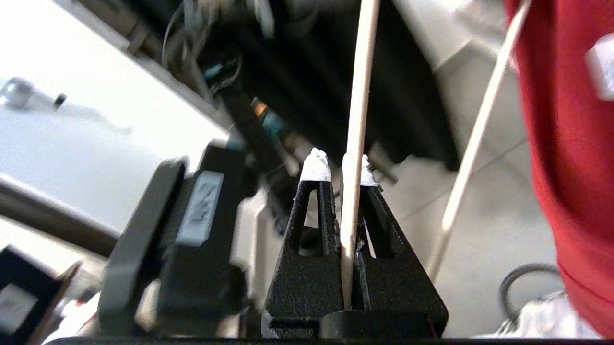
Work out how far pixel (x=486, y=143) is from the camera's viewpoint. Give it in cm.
Somewhere near 113.9 centimeters.
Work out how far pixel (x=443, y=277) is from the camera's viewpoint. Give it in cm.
Somewhere near 98.3 centimeters.
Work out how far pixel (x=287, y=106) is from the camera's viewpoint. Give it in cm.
Somewhere near 60.4 centimeters.
